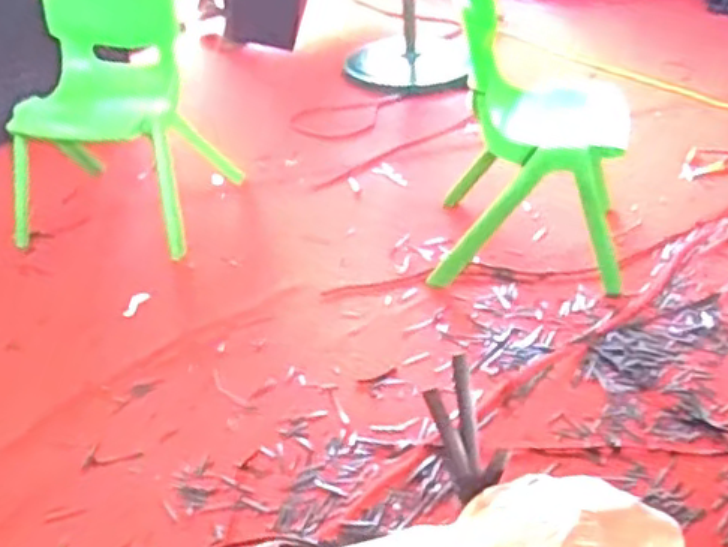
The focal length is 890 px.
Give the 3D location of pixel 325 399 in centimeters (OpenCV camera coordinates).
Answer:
(-6.5, 21.7, 151.5)

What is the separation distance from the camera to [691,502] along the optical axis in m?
1.286

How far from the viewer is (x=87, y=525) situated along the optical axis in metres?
1.281

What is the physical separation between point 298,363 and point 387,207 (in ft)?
2.173

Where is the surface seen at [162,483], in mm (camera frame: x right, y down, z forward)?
(-310, 324, 1361)

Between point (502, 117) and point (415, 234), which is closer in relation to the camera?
point (502, 117)

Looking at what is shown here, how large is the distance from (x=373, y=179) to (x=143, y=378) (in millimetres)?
929

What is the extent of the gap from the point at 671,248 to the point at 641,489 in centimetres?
75.9

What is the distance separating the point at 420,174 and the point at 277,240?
448mm

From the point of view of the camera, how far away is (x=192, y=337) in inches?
67.44

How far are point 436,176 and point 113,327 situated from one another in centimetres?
90.5

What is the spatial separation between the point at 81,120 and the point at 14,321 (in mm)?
457

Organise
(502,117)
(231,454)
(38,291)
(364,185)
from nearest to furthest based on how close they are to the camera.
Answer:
(231,454) < (502,117) < (38,291) < (364,185)

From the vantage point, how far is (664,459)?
4.441 ft

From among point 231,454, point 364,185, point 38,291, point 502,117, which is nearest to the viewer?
point 231,454

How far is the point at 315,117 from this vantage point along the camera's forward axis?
261.1 centimetres

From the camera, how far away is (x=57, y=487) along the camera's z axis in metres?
1.378

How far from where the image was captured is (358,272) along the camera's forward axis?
1.872 metres

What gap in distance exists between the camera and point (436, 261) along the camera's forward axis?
1882 millimetres

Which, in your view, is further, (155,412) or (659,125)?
(659,125)

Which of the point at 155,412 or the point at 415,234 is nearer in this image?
the point at 155,412

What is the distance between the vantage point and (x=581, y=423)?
56.21 inches

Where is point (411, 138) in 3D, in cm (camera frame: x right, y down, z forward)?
(13.2, -36.6, 248.7)
